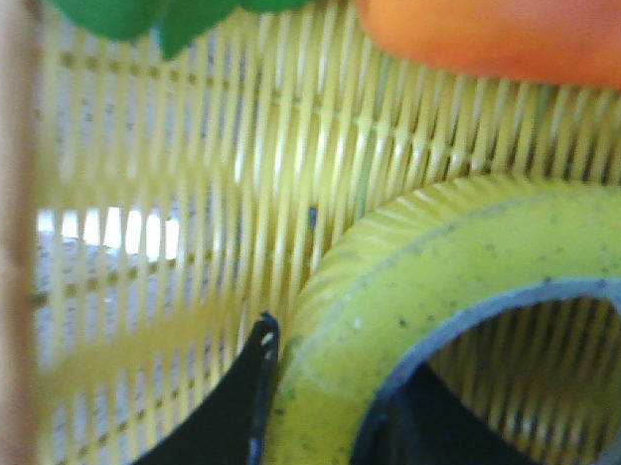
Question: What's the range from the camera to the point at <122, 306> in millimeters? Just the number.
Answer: 119

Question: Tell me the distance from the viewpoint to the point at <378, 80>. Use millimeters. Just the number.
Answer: 136

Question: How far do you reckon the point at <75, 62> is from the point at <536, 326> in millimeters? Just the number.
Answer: 137

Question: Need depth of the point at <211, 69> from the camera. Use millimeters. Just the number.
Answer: 123

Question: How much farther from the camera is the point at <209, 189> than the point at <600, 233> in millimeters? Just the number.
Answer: 59

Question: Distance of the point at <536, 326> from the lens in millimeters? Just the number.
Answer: 144

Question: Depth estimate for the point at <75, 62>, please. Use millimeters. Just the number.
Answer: 95

